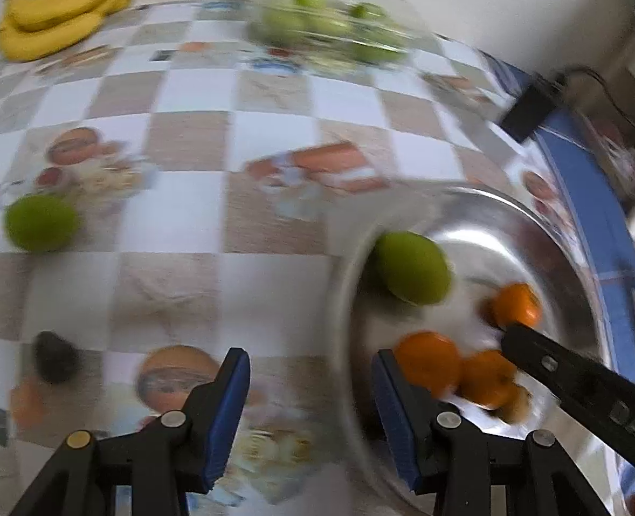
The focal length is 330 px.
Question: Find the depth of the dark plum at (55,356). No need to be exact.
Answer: 129 millimeters

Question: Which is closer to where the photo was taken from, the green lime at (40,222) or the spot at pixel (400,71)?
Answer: The green lime at (40,222)

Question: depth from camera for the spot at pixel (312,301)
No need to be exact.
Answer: 194 millimeters

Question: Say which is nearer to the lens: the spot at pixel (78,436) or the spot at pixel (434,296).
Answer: The spot at pixel (78,436)

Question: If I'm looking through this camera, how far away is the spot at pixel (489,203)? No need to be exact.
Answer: 225 millimeters

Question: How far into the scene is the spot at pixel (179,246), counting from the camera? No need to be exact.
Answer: 190 millimeters

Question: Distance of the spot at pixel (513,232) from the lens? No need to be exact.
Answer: 233 millimeters

